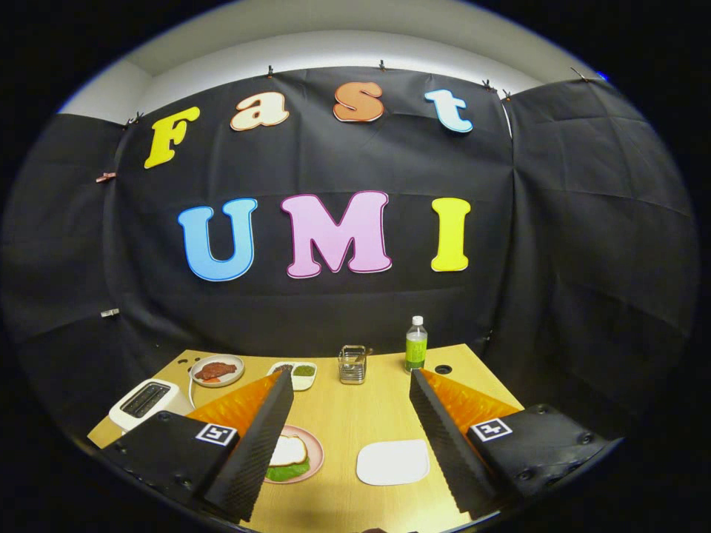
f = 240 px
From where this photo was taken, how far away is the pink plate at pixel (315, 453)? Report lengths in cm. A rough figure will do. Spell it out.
thirty-five centimetres

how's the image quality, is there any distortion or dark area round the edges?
strong fisheye distortion with black corners

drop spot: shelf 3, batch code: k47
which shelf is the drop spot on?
shelf 3

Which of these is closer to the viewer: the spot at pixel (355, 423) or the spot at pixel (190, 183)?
the spot at pixel (355, 423)

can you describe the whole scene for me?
a two-jawed gripper reaches over a light wooden table with a white toaster, plates of food, a small wire basket and a bottle with a green label. behind it, a black cloth is decorated with big colourful letters spelling "fast umi".

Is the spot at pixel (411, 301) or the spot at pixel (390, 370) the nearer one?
the spot at pixel (390, 370)

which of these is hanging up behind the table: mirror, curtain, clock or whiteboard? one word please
curtain

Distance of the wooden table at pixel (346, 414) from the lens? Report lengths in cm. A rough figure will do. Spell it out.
fifty centimetres

